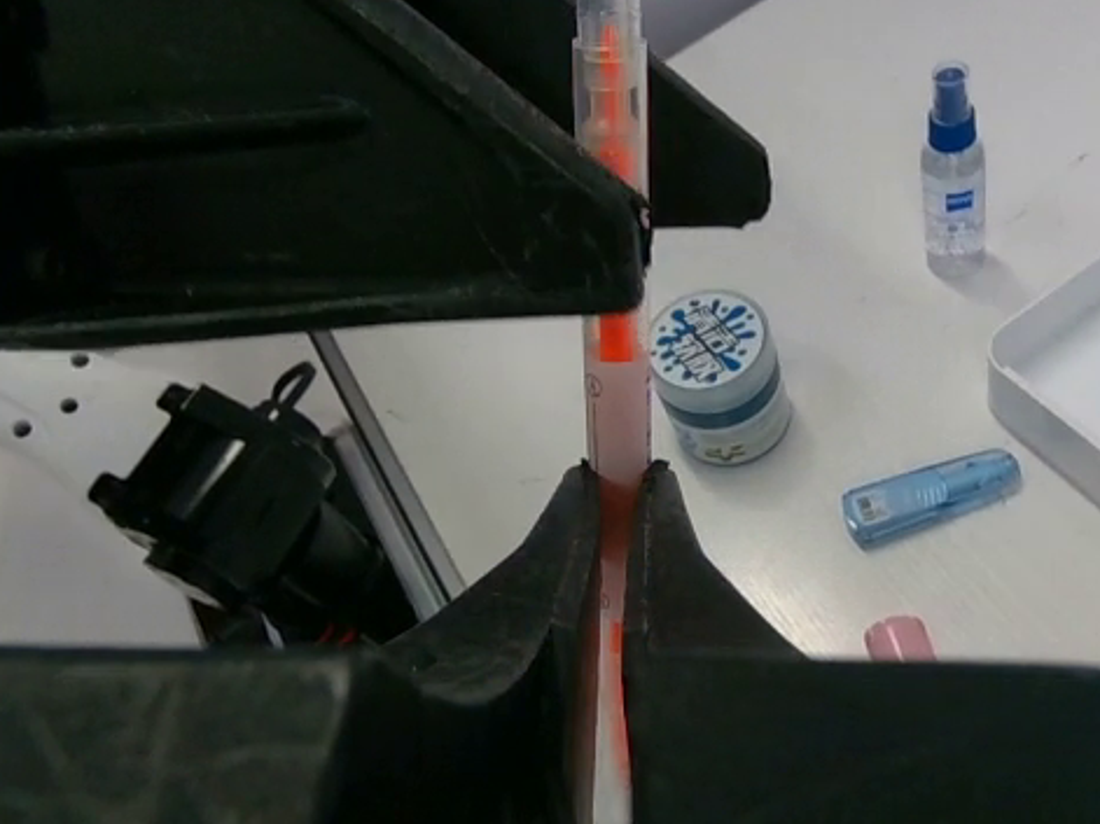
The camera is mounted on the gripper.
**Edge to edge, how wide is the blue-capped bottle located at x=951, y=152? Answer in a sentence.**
The span of the blue-capped bottle located at x=951, y=152 from edge to edge is 3.1 cm.

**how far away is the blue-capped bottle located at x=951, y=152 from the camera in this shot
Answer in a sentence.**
Relative to the camera, the blue-capped bottle located at x=951, y=152 sits at a depth of 44.8 cm.

